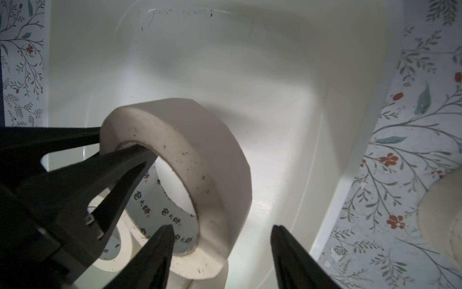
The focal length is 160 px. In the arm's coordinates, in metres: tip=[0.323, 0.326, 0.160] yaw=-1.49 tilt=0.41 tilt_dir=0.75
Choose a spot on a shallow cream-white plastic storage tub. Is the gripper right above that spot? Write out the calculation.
Shallow cream-white plastic storage tub: pixel (287, 66)
Spot straight below the gripper: (225, 233)
Gap right in the image ≈ 0.043 m
Gap up in the image ≈ 0.121 m
Image right, in the arm's axes = (cos(yaw), sin(yaw)) = (cos(-1.49), sin(-1.49)) = (0.081, -0.997)
Image up, in the arm's axes = (-sin(yaw), cos(yaw)) = (0.997, 0.081)
Move = gap right × image right + gap up × image up = 0.043 × (0.081, -0.997) + 0.121 × (0.997, 0.081) = (0.124, -0.033) m
Target = tip + move = (0.323, 0.326) + (0.124, -0.033) = (0.447, 0.293) m
Distance to move = √(0.124² + (-0.033)²) = 0.128 m
Lined up (within 0.02 m)? 0.128 ≥ 0.02, so no
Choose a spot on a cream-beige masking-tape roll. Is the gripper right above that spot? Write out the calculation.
Cream-beige masking-tape roll: pixel (170, 125)
Spot straight below the gripper: (225, 233)
Gap right in the image ≈ -0.030 m
Gap up in the image ≈ 0.060 m
Image right, in the arm's axes = (cos(yaw), sin(yaw)) = (cos(-1.49), sin(-1.49)) = (0.081, -0.997)
Image up, in the arm's axes = (-sin(yaw), cos(yaw)) = (0.997, 0.081)
Move = gap right × image right + gap up × image up = -0.030 × (0.081, -0.997) + 0.060 × (0.997, 0.081) = (0.057, 0.035) m
Target = tip + move = (0.323, 0.326) + (0.057, 0.035) = (0.380, 0.361) m
Distance to move = √(0.057² + 0.035²) = 0.067 m
Lined up (within 0.02 m)? 0.067 ≥ 0.02, so no
